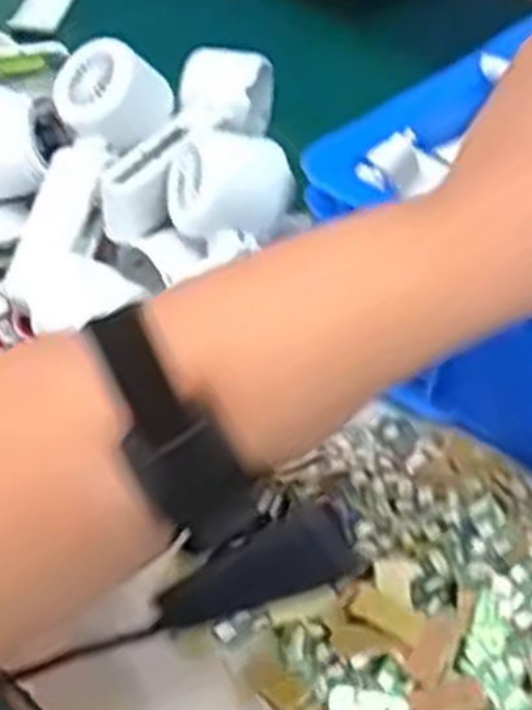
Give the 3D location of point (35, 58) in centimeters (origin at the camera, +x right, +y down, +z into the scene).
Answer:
(-17.7, -22.9, 78.1)

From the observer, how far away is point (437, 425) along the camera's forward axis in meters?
0.557

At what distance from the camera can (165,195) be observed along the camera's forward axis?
570 millimetres

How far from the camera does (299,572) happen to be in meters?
0.361

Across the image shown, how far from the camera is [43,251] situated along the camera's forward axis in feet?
1.942

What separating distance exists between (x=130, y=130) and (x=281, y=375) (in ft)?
0.994

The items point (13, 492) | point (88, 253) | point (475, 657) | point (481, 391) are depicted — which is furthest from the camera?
point (88, 253)

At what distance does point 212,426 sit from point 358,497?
184mm

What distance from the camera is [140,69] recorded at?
580 millimetres

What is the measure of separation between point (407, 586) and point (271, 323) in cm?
17.8

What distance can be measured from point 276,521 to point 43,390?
9.0 cm

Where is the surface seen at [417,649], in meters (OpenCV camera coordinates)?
(0.063, 0.122, 0.447)

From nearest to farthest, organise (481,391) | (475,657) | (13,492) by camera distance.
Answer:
1. (13,492)
2. (475,657)
3. (481,391)

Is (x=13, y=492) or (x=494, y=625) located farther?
(x=494, y=625)

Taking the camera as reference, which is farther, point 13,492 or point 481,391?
point 481,391

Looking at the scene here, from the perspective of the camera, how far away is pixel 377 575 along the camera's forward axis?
0.468 m

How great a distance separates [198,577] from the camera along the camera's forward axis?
0.360m

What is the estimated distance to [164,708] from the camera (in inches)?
16.93

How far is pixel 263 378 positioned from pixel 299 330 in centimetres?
2.0

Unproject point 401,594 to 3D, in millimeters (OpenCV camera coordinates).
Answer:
(58, 103, 462)

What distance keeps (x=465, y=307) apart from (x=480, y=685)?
17.9cm

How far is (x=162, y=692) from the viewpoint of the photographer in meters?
0.435
